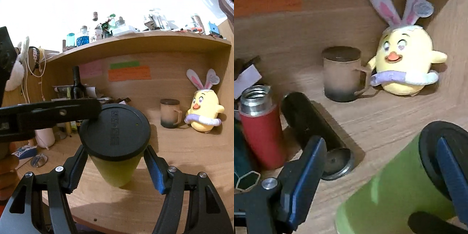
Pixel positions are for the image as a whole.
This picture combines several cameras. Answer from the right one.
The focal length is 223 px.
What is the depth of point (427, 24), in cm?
58.7
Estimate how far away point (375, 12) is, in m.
0.58
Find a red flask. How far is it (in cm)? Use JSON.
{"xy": [261, 128], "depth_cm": 27.0}
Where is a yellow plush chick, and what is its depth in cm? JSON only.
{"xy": [404, 63], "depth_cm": 51.4}
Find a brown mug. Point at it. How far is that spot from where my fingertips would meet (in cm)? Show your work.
Where the fingertips would meet: pixel (382, 142), depth ≈ 13.1 cm
Brown mug: pixel (343, 79), depth ≈ 49.4 cm
Forward = object depth − fingertip depth = 49.4 − 13.1 = 36.3 cm
Right of the fingertips ≈ -8.7 cm
Down from the fingertips ≈ -4.5 cm
Distance = √(forward² + right² + down²) = √(36.3² + (-8.7)² + (-4.5)²) = 37.6 cm
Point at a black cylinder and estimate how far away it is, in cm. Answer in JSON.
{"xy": [314, 128], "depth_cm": 33.1}
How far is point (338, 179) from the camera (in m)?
0.31
